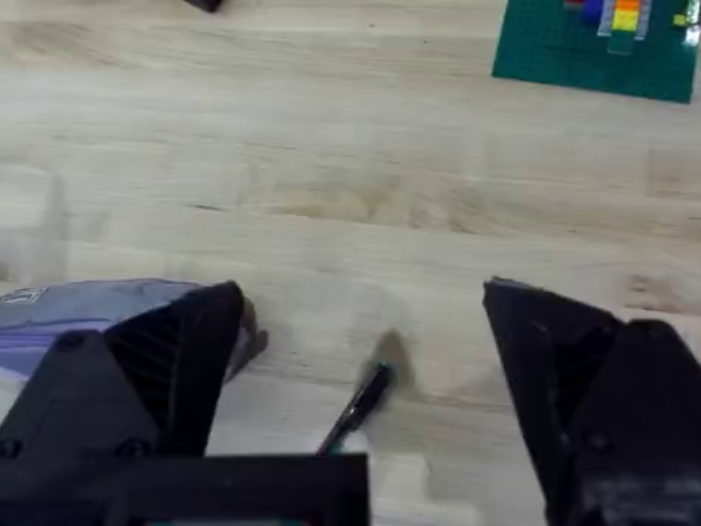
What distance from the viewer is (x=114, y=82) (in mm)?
528

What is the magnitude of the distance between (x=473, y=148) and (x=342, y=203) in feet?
0.394

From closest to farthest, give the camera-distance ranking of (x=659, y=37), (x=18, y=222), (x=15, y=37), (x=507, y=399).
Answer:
(x=507, y=399), (x=659, y=37), (x=18, y=222), (x=15, y=37)

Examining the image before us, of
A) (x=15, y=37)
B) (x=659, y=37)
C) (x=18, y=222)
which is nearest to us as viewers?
(x=659, y=37)

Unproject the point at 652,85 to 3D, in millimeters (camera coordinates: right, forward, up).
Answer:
(248, 432, 146)

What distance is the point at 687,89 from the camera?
0.427m

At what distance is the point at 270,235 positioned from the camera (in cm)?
46.0

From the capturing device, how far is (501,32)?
1.537 feet

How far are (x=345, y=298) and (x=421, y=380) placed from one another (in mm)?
88

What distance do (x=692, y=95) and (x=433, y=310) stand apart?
274 mm

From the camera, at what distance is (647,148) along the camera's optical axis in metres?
0.422

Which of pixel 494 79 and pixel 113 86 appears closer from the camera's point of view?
pixel 494 79

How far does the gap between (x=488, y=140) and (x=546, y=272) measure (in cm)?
12.1

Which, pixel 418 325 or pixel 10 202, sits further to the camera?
pixel 10 202

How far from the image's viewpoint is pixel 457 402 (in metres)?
0.401

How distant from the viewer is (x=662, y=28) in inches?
17.34

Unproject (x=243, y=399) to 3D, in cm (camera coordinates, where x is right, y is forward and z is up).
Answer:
(-8.5, 43.0, -10.9)

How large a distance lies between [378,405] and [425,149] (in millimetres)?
215

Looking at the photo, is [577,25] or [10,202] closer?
[577,25]

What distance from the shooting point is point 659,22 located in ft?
1.449

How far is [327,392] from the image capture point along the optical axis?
419 mm

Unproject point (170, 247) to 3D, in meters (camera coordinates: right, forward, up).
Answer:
(-0.159, 0.474, 0.014)

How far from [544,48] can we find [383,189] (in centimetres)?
18.5
